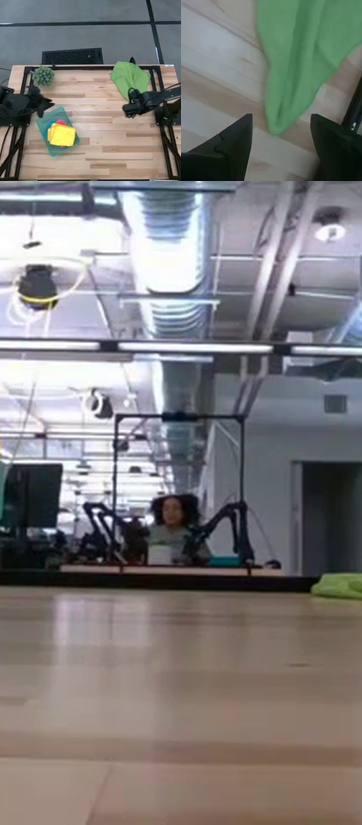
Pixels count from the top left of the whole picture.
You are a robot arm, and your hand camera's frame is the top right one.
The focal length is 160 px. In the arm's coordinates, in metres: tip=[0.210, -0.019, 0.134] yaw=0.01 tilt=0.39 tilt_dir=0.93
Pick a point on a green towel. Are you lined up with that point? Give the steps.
Green towel: pixel (306, 55)
Spot straight below the gripper: (249, 98)
Gap right in the picture ≈ 0.093 m
Gap up in the picture ≈ 0.070 m
Picture right, in the arm's axes = (cos(yaw), sin(yaw)) = (cos(0.01), sin(0.01)) = (1.000, 0.010)
Picture up, in the arm's axes = (-sin(yaw), cos(yaw)) = (-0.010, 1.000)
Move = gap right × picture right + gap up × picture up = 0.093 × (1.000, 0.010) + 0.070 × (-0.010, 1.000) = (0.092, 0.071) m
Target = tip + move = (0.210, -0.019) + (0.092, 0.071) = (0.302, 0.052) m
Distance to move = √(0.092² + 0.071²) = 0.116 m
Lined up (within 0.02 m)? 0.116 ≥ 0.02, so no
